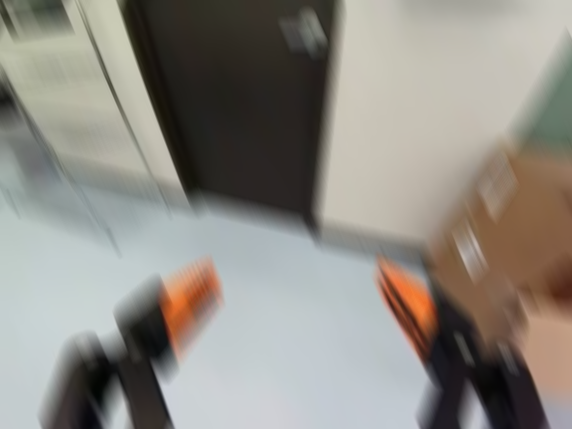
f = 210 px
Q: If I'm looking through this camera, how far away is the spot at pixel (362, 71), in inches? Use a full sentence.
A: The distance from the camera to the spot at pixel (362, 71) is 28.8 in.
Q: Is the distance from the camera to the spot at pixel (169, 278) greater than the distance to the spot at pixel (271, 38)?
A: Yep.
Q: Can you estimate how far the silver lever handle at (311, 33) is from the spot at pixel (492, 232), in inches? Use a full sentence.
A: The estimated distance from the silver lever handle at (311, 33) to the spot at pixel (492, 232) is 35.9 in.
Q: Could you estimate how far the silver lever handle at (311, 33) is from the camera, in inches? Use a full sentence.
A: The distance from the camera to the silver lever handle at (311, 33) is 29.1 in.
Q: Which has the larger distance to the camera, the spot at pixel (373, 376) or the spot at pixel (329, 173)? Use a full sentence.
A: From the camera's viewpoint, the farther of the spot at pixel (373, 376) and the spot at pixel (329, 173) is the spot at pixel (329, 173).
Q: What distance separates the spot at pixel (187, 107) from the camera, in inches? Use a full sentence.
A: In this image, the depth of the spot at pixel (187, 107) is roughly 44.3 in.
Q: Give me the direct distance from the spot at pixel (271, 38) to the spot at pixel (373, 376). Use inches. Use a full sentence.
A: The 3D distance between the spot at pixel (271, 38) and the spot at pixel (373, 376) comes to 53.2 in.
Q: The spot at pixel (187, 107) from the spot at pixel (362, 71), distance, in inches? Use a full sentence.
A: A straight line from the spot at pixel (187, 107) to the spot at pixel (362, 71) would be 35.5 in long.
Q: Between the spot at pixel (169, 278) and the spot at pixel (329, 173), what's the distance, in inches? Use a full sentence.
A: The spot at pixel (169, 278) and the spot at pixel (329, 173) are 37.8 in apart.
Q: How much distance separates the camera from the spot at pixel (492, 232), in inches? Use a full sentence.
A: In this image, the depth of the spot at pixel (492, 232) is roughly 26.2 in.
